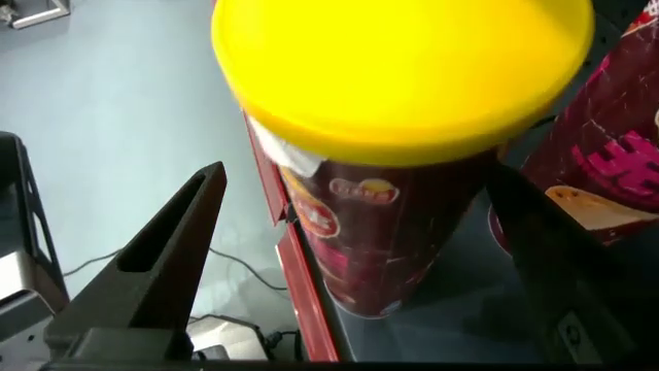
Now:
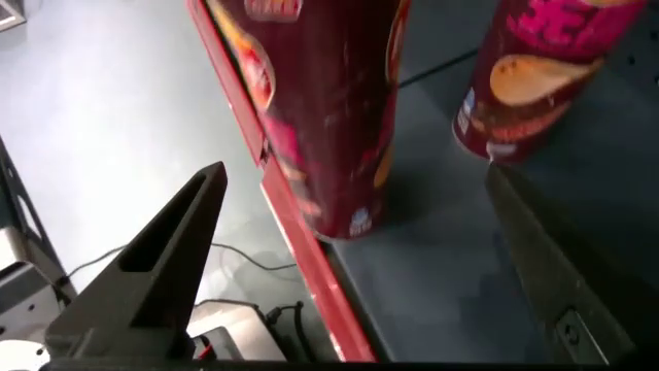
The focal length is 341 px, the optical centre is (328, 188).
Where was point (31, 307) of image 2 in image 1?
[30, 338]
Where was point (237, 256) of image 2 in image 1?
[244, 269]
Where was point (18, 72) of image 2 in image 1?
[56, 62]
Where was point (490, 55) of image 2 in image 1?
[546, 175]
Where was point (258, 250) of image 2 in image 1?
[266, 267]
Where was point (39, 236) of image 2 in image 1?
[49, 258]
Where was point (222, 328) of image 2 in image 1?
[221, 346]
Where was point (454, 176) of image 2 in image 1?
[486, 277]
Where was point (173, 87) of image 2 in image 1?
[200, 91]
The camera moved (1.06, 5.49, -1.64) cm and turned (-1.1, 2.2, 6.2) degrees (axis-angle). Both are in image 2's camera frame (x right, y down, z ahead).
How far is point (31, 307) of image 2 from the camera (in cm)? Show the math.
Same point in image 1: (30, 338)
Lens distortion: small
Corrected for the turn = (30, 338) rotated by (1.1, -2.2, -6.2) degrees = (27, 368)
Disparity in y = 368 - 307 = 61 px
Pixels from centre = 368 - 188 = 180 px
Depth = (focal length · move down - pixels from centre · move ahead) / disparity = (341 · 5.49 - 180 · (-1.64)) / 61 = (1872.09 - (-295.2)) / 61 = 2167.29 / 61 = 35.5 cm
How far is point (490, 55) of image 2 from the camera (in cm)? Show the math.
Same point in image 1: (546, 175)
Lens distortion: small
Corrected for the turn = (546, 175) rotated by (1.1, -2.2, -6.2) degrees = (525, 147)
Disparity in y = 147 - 55 = 92 px
Pixels from centre = 147 - 188 = -41 px
Depth = (focal length · move down - pixels from centre · move ahead) / disparity = (341 · 5.49 - (-41) · (-1.64)) / 92 = (1872.09 - 67.24) / 92 = 1804.85 / 92 = 19.6 cm
